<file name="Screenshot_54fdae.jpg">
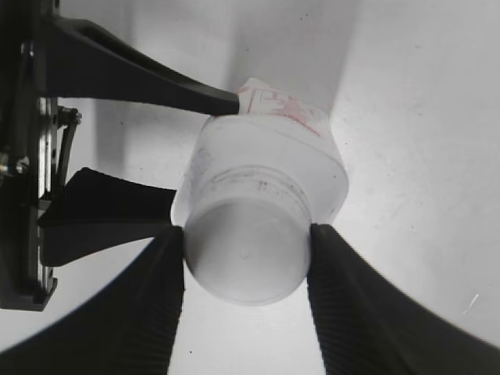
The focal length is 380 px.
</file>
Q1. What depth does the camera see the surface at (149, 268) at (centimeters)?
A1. ~9cm.

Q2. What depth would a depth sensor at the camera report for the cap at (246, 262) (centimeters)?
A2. ~11cm.

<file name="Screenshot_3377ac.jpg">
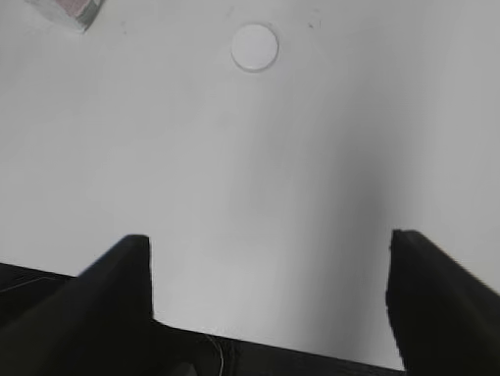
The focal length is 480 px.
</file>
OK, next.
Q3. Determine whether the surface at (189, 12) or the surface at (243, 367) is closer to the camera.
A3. The surface at (189, 12).

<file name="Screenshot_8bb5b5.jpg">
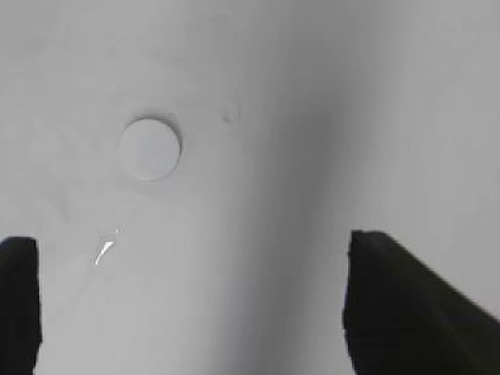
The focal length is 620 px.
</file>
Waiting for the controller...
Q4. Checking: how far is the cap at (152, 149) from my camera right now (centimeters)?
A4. ~39cm.

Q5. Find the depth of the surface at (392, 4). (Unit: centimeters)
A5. ~39cm.

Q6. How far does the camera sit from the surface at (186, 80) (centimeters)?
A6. ~39cm.

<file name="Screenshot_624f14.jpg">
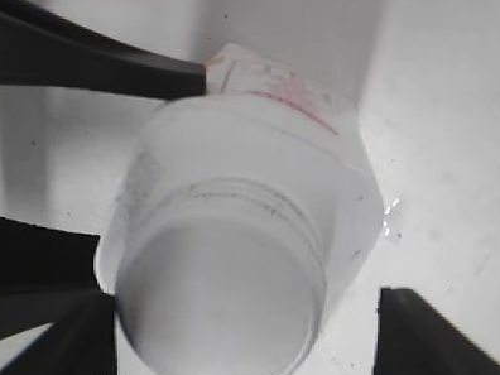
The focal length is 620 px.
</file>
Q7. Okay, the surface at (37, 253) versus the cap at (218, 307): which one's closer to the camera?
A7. The cap at (218, 307).

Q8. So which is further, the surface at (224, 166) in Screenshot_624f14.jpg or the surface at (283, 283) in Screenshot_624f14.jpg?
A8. The surface at (224, 166) in Screenshot_624f14.jpg.

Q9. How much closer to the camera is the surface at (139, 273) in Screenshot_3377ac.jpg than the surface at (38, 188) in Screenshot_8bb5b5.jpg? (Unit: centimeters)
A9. 27cm.

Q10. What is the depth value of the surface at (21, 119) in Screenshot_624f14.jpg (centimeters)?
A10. ~24cm.

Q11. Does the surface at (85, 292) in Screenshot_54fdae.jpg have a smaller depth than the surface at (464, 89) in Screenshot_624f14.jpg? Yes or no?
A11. No.

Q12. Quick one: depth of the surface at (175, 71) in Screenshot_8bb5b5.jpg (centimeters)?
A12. ~38cm.

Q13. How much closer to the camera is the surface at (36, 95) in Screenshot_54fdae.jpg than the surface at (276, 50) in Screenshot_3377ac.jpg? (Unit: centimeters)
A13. 26cm.

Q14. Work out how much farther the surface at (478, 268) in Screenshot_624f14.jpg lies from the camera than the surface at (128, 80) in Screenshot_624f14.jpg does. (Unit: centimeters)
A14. ~9cm.

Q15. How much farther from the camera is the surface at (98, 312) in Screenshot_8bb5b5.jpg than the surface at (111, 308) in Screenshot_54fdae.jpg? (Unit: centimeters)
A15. 31cm.

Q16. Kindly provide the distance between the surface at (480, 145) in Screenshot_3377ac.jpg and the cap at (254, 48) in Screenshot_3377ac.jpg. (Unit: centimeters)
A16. ~20cm.

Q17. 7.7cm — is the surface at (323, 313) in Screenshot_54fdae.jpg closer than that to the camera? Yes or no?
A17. No.

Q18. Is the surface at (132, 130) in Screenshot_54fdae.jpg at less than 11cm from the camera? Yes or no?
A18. No.

